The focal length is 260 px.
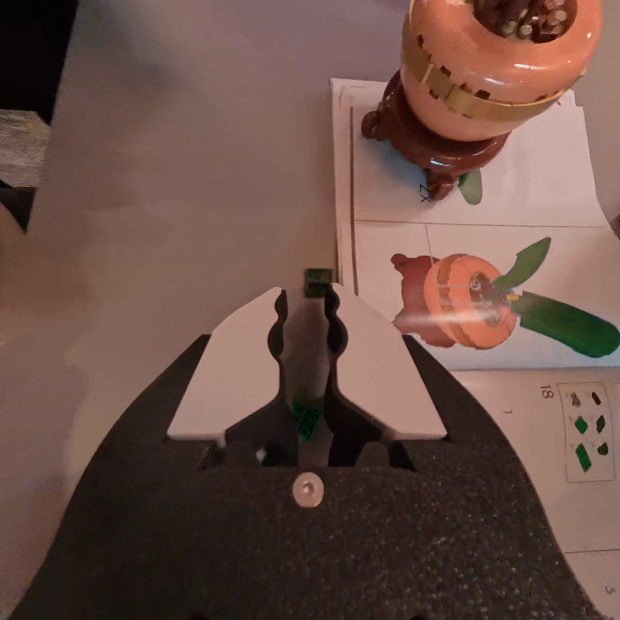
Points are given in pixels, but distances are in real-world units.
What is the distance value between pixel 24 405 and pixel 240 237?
14.5cm

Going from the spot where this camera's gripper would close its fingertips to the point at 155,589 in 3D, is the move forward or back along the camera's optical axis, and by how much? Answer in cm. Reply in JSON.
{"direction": "back", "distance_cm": 10.5}

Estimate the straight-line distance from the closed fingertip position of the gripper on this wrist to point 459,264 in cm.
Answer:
9.4

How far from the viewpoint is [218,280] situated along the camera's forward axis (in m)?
0.154

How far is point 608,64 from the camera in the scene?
19.6 centimetres

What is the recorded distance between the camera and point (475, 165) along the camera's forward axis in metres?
0.150

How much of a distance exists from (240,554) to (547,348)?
0.176 m

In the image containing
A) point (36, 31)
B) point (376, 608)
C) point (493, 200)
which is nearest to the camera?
point (376, 608)

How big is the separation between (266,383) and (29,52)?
35.1 centimetres

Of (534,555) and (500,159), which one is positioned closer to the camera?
(534,555)

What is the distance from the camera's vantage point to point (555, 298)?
5.82 inches

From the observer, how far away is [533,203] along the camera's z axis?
0.172m

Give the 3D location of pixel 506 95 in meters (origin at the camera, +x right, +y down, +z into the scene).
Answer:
(0.080, -0.087, 0.106)

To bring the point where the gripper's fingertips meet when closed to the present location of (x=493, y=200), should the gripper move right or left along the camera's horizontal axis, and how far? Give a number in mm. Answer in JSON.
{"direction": "right", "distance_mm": 123}

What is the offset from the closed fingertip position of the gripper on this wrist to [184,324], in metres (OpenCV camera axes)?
(-0.070, 0.019, 0.005)

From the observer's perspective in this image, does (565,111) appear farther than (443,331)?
Yes

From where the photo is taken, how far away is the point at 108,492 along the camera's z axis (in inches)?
2.05

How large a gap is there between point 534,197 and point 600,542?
204 mm

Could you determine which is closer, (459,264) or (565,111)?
(459,264)

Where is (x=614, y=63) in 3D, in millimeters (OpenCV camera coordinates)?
(230, -187, 197)

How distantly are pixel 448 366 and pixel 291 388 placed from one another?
9.0 centimetres

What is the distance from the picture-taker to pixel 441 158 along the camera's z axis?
0.146 metres

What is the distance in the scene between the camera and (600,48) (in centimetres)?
19.8

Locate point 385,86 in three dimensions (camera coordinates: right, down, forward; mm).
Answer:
(52, -156, 181)

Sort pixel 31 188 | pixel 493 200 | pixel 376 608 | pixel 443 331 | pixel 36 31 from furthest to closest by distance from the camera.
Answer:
pixel 31 188
pixel 36 31
pixel 493 200
pixel 443 331
pixel 376 608

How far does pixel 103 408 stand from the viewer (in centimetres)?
13.9

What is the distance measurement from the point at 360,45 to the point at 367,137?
7.9 cm
